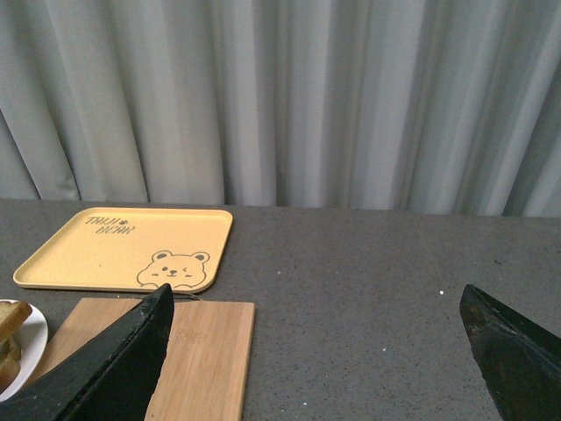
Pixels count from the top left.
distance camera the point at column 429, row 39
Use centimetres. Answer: 58.0
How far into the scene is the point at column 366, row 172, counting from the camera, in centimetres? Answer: 70.5
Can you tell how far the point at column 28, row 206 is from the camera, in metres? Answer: 0.735
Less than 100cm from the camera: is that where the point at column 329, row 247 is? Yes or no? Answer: Yes
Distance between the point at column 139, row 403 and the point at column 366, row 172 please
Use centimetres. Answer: 67.0
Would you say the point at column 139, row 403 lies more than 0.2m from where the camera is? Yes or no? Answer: No
